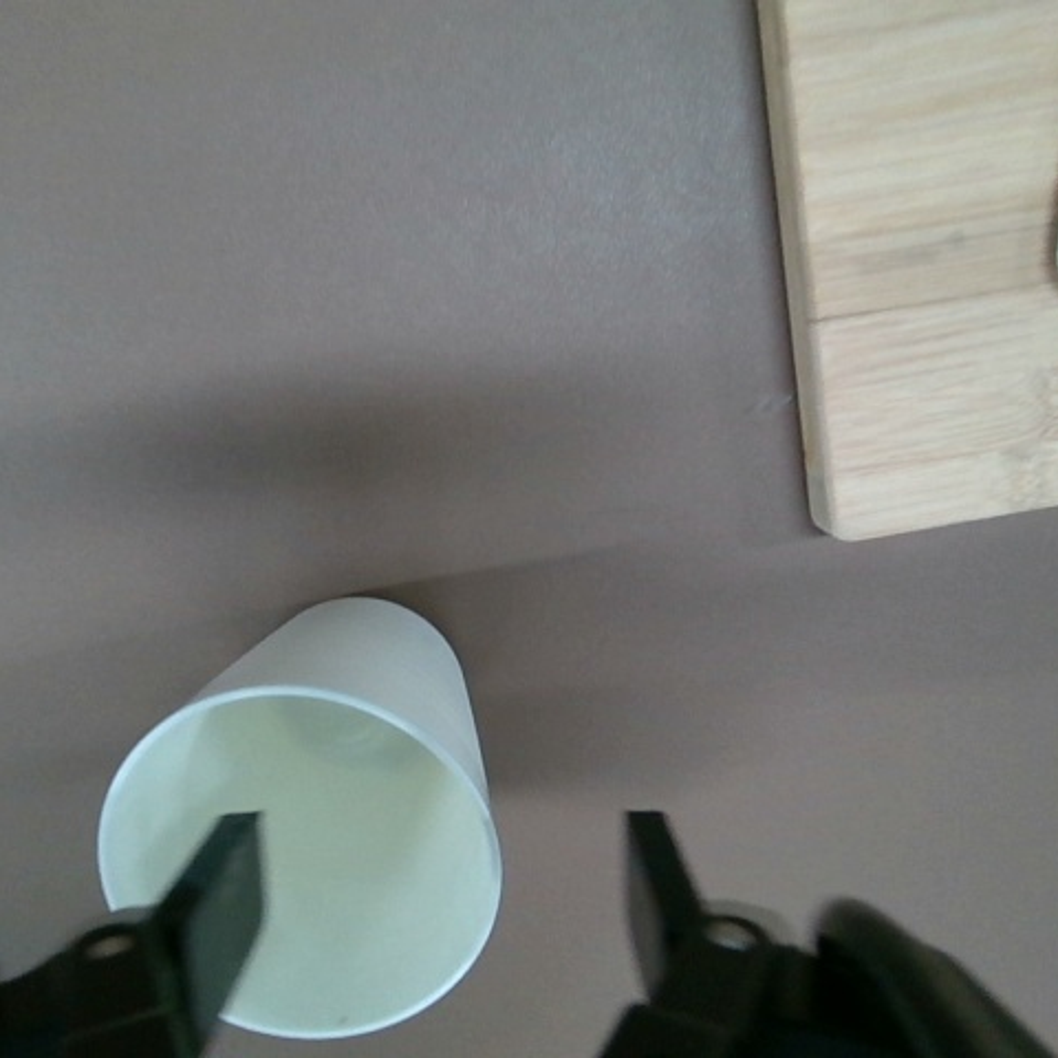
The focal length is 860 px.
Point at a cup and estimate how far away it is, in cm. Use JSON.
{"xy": [336, 732], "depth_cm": 23.9}
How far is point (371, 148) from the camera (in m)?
0.203
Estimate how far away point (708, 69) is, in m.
0.199
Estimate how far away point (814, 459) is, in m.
0.213
